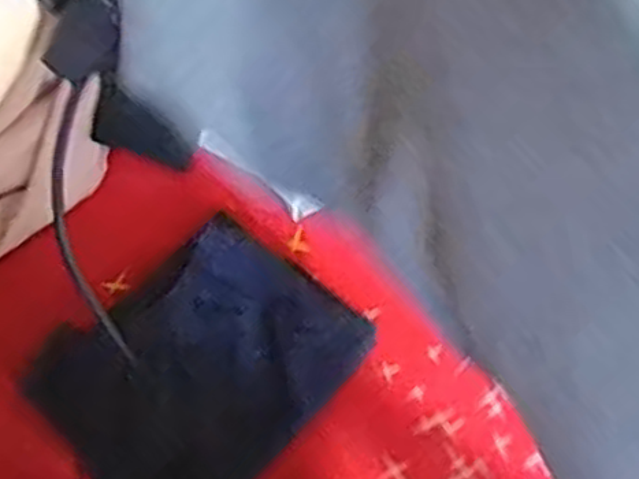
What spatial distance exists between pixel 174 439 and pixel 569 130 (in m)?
0.579

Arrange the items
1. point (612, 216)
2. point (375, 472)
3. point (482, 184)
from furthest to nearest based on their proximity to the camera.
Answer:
point (375, 472)
point (482, 184)
point (612, 216)

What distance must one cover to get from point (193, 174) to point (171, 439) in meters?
0.244

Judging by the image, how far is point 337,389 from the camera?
0.738m

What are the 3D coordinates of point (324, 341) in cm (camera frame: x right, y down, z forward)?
(0.5, 8.6, 75.6)

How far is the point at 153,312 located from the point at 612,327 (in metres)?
0.580

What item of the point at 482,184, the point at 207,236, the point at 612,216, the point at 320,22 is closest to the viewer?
the point at 612,216

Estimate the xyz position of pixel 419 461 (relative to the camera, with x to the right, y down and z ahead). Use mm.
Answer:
(80, 178, 710)

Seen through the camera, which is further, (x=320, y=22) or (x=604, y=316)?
(x=320, y=22)

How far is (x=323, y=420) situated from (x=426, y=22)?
0.534 meters

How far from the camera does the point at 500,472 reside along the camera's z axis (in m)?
0.702

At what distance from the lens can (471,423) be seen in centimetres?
72.2

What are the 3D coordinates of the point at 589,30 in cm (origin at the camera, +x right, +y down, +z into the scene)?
(5.5, -4.3, 17.9)

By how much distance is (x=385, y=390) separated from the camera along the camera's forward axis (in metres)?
0.735

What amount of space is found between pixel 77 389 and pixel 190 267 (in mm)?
134

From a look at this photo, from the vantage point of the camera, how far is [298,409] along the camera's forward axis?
729 millimetres

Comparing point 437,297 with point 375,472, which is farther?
point 375,472

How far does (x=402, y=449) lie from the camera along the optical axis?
0.715 m

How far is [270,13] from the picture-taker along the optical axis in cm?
27.8

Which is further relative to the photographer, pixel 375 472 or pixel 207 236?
pixel 207 236

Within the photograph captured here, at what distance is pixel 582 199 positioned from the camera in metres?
0.201

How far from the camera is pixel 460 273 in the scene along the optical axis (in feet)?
0.857
